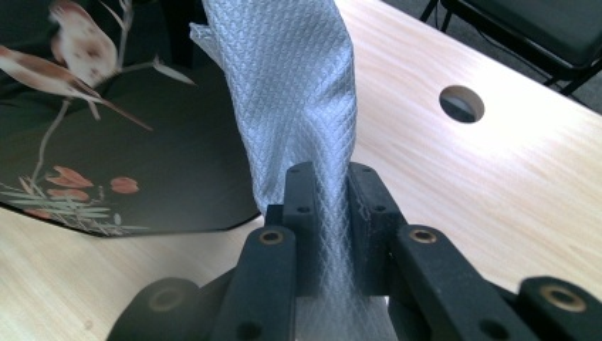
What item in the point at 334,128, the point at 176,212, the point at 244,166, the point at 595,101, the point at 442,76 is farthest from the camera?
the point at 595,101

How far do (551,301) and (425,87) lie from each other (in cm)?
32.6

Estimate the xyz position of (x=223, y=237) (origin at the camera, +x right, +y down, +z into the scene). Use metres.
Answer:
(-0.064, 0.057, 0.258)

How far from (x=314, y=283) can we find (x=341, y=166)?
35mm

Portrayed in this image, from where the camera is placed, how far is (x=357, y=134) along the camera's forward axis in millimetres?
310

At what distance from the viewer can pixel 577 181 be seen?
0.31 meters

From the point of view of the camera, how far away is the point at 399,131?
31.5 cm

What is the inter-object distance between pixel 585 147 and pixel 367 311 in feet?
1.25

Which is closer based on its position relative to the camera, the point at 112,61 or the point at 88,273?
the point at 112,61

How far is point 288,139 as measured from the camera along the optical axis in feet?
0.39

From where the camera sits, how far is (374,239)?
7.6cm

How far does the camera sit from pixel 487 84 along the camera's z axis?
1.153 feet

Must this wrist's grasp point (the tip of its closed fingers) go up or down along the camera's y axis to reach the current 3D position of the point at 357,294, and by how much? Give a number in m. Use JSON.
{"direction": "down", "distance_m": 0.027}

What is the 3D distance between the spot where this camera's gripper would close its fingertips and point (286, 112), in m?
0.03

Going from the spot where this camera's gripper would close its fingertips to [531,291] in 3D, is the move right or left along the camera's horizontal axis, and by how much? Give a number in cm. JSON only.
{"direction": "right", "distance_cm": 3.2}

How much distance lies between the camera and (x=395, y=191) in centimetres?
28.8

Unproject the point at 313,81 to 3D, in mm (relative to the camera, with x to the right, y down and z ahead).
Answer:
(5, -32, 112)

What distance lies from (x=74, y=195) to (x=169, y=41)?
13.5 centimetres

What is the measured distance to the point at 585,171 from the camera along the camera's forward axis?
314mm

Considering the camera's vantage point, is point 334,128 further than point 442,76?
No

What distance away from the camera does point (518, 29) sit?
776mm

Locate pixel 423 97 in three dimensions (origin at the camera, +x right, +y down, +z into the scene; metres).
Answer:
(0.135, -0.080, 0.336)

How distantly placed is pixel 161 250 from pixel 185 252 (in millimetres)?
20

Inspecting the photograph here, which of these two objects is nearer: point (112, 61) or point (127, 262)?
point (112, 61)

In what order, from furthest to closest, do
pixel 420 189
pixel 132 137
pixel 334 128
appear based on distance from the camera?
pixel 420 189 → pixel 132 137 → pixel 334 128

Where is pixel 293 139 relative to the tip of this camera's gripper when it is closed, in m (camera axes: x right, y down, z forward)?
(-0.012, -0.018, 0.005)

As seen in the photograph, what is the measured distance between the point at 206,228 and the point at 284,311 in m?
0.22
